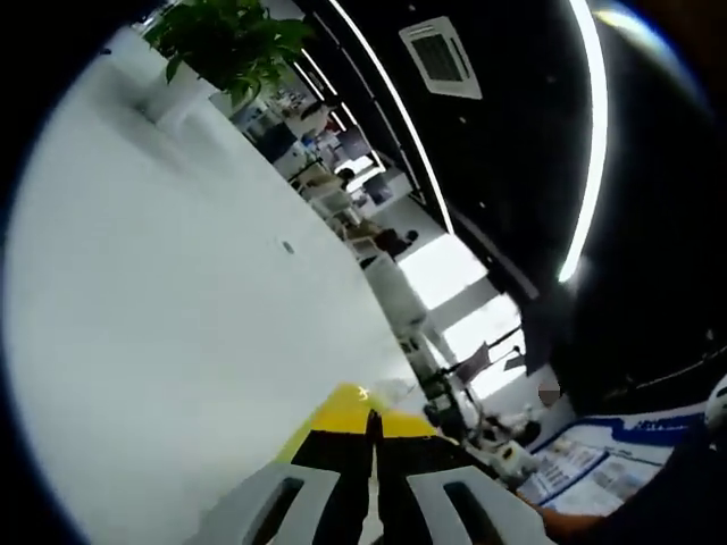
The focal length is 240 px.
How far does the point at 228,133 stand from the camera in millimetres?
529

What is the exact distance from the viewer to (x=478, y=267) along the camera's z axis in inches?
189.79

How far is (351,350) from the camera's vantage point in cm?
54.7

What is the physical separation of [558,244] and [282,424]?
11.333ft

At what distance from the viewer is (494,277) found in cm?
458.3

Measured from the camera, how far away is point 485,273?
470.3cm

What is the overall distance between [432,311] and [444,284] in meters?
0.66

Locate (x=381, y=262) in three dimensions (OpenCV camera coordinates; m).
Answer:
(0.031, -0.176, 1.382)

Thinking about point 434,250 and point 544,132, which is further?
point 434,250

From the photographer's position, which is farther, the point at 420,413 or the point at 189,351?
the point at 420,413

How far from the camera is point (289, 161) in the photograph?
2.70m

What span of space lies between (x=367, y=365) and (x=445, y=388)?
1.770 feet

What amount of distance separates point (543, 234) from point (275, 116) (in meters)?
3.77

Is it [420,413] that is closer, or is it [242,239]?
[242,239]

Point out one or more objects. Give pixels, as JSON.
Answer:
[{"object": "plant", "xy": [227, 40]}]

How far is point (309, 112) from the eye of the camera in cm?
202.1

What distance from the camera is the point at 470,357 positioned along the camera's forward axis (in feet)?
3.26

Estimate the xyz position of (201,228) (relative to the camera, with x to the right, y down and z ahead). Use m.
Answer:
(-0.251, -0.093, 0.272)
